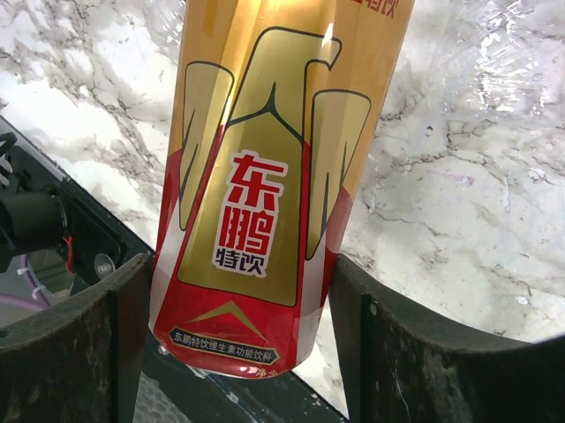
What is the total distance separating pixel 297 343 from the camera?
0.427 feet

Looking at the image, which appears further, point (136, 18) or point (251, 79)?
point (136, 18)

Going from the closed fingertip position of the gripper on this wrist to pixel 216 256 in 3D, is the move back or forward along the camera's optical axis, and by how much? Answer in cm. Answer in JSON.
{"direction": "back", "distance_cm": 3.4}

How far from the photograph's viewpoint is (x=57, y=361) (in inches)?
2.67

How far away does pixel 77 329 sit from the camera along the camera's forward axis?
0.077 m

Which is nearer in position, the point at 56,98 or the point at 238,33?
the point at 238,33

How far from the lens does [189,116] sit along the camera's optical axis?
0.343ft

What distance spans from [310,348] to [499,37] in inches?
7.70

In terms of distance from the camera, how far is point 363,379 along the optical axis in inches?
3.91

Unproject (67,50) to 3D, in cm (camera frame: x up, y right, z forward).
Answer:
(15.6, -20.8, 35.6)

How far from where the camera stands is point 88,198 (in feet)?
1.245

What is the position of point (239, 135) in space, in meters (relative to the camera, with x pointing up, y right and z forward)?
(0.020, -0.011, 0.100)

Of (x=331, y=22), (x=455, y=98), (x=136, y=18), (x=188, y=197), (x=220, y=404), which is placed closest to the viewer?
(x=331, y=22)

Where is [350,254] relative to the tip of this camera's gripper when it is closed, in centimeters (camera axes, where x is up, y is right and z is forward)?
(-1.1, 6.4, 12.3)

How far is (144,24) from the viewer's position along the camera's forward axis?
31.3cm

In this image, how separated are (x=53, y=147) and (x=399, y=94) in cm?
34.8

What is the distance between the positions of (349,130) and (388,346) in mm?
56

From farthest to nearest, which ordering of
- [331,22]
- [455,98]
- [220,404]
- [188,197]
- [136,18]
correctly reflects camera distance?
[220,404]
[136,18]
[455,98]
[188,197]
[331,22]

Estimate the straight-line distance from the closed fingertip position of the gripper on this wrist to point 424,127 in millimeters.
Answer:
153

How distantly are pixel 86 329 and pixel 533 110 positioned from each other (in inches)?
9.32

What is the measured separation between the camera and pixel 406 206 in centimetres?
25.0

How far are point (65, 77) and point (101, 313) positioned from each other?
1.179 feet

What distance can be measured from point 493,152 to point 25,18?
17.49 inches

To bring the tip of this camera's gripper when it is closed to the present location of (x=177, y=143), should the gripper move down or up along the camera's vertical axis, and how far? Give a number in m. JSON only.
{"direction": "up", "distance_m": 0.039}

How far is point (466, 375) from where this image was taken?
5.2 cm

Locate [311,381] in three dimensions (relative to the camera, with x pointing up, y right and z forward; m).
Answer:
(-0.134, 0.022, 0.302)

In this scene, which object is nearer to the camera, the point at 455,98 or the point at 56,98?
the point at 455,98
